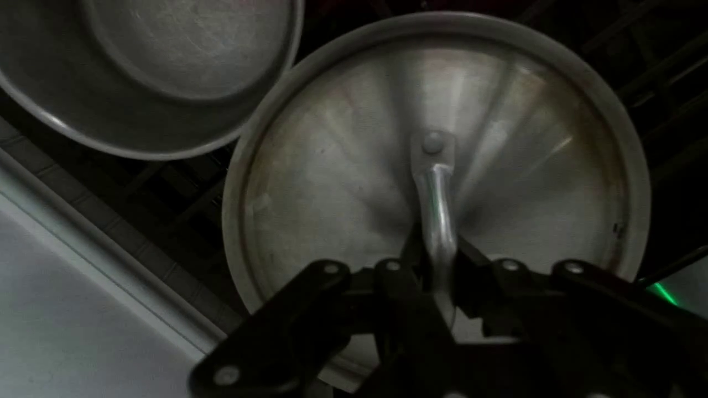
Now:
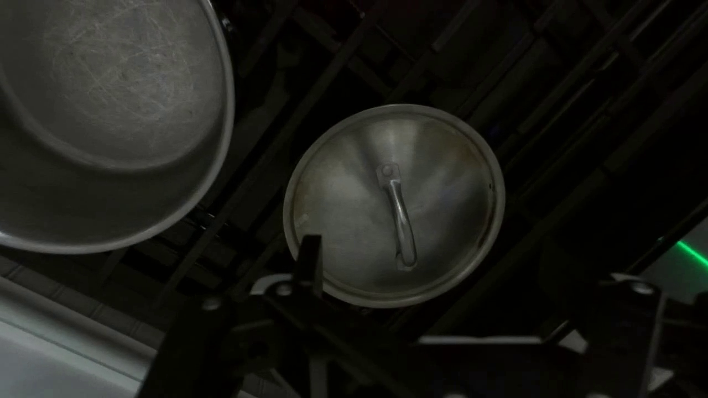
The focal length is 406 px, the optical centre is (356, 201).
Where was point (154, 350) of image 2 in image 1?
[156, 278]
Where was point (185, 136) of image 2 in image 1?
[235, 78]
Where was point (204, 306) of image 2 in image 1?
on the gripper
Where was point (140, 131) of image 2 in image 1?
[196, 64]
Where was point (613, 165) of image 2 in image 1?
hidden
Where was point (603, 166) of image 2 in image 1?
hidden
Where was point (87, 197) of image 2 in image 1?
[137, 111]
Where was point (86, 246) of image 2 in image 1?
[131, 152]
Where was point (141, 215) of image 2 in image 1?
[183, 138]
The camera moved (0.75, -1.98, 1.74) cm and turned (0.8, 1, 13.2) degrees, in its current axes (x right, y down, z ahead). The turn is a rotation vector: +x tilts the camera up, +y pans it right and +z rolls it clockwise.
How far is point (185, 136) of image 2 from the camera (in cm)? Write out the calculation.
Same point in image 1: (235, 78)
Lens distortion: small
Corrected for the turn = (235, 78) rotated by (-0.8, -1, -13.2) degrees = (203, 115)
Shift in y = 115 − 136 = -21 px
Pixels from centre = 115 − 201 = -86 px
Depth = (focal length × move down − pixels from centre × move ahead) / shift = (406 × (-1.98) − (-86) × 1.74) / (-21) = (-803.88 − (-149.64)) / (-21) = -654.24 / (-21) = 31.2 cm
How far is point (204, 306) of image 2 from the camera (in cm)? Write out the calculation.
Same point in image 1: it moves with the camera, so can't triangulate
Depth ≈ 10.5 cm
